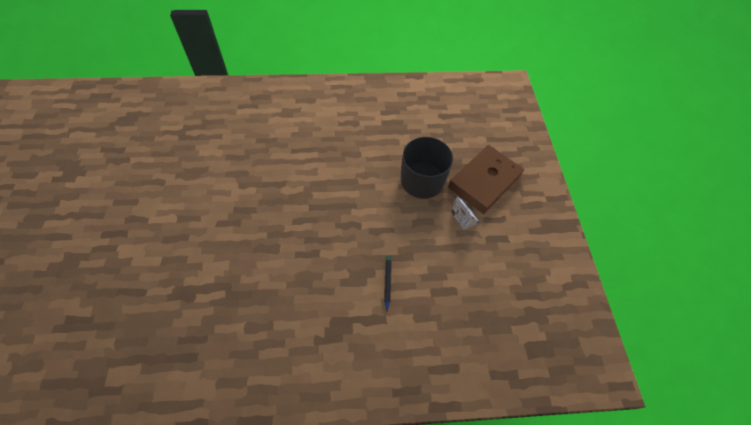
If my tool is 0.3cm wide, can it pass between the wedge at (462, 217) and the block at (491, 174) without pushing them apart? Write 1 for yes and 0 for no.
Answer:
1
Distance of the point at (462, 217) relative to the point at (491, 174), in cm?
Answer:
14.3cm
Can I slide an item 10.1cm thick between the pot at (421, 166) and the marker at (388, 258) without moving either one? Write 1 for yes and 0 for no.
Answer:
1
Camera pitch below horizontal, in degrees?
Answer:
59°
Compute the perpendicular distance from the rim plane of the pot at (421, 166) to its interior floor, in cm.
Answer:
8.5cm
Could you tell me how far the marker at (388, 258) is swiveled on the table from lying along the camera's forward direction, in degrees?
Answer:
1°
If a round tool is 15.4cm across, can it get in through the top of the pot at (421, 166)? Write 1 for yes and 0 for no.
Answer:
0
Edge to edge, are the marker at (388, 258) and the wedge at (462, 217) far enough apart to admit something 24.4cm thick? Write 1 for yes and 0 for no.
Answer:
0
